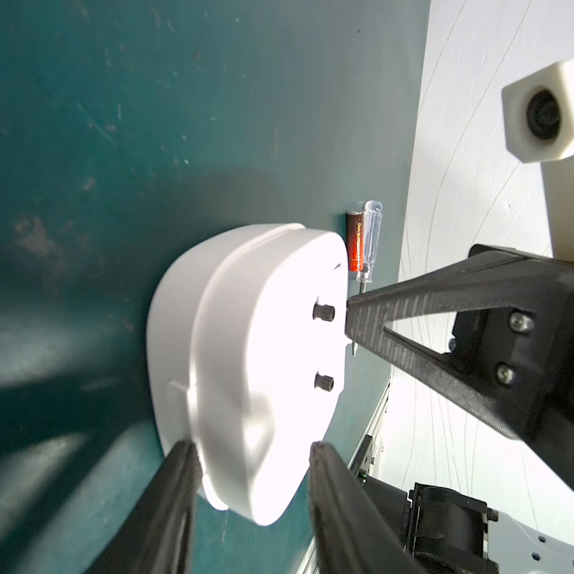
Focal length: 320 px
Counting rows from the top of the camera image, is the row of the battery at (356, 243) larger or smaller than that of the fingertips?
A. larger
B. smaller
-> B.
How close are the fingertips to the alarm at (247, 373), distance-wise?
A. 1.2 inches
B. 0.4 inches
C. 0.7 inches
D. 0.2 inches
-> A.
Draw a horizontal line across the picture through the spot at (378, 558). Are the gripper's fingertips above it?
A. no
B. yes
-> B.
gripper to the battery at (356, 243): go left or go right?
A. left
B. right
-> B.
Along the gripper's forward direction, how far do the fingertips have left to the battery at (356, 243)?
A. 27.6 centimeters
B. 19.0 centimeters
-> B.
